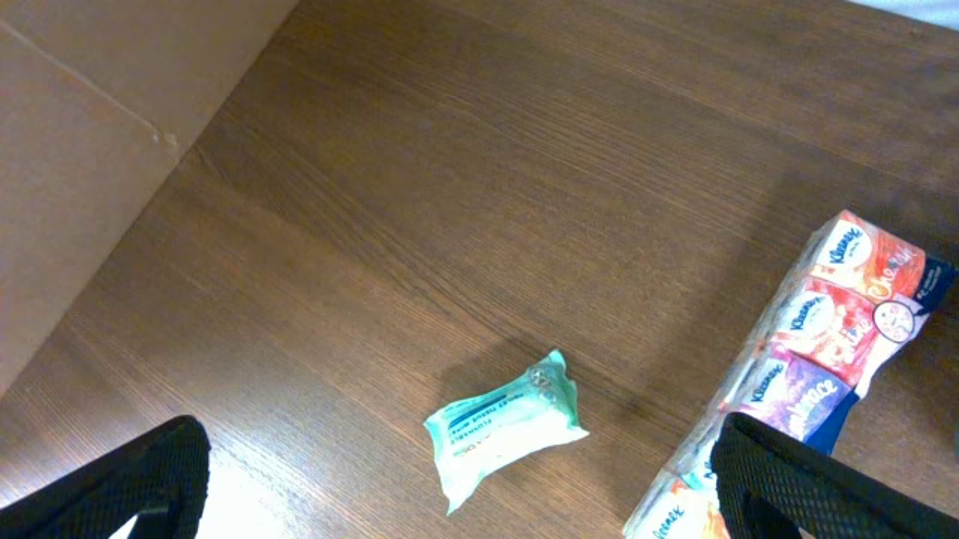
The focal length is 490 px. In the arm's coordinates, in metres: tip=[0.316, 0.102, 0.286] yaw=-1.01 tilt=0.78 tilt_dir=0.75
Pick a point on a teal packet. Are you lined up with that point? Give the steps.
Teal packet: pixel (505, 424)
Where the gripper would land, going straight down: (542, 431)
Gap right in the image: about -0.025 m
Gap up in the image: about 0.004 m
Image right, in the arm's axes = (cos(yaw), sin(yaw)) = (cos(-1.01), sin(-1.01)) = (0.532, -0.847)
Image up, in the arm's axes = (-sin(yaw), cos(yaw)) = (0.847, 0.532)
Move = gap right * image right + gap up * image up = -0.025 * (0.532, -0.847) + 0.004 * (0.847, 0.532) = (-0.010, 0.023) m
Target = tip + move = (0.316, 0.102) + (-0.010, 0.023) = (0.306, 0.125) m
Length of the move = sqrt((-0.010)^2 + 0.023^2) = 0.025 m
Lined up (within 0.02 m)? 0.025 >= 0.02, so no
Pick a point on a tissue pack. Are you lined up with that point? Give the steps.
Tissue pack: pixel (817, 352)
Where the gripper would land, going straight down: (542, 431)
Gap right in the image: about 0.173 m
Gap up in the image: about 0.048 m
Image right, in the arm's axes = (cos(yaw), sin(yaw)) = (cos(-1.01), sin(-1.01)) = (0.532, -0.847)
Image up, in the arm's axes = (-sin(yaw), cos(yaw)) = (0.847, 0.532)
Move = gap right * image right + gap up * image up = 0.173 * (0.532, -0.847) + 0.048 * (0.847, 0.532) = (0.133, -0.121) m
Target = tip + move = (0.316, 0.102) + (0.133, -0.121) = (0.449, -0.019) m
Length of the move = sqrt(0.133^2 + (-0.121)^2) = 0.180 m
Lined up (within 0.02 m)? 0.180 >= 0.02, so no
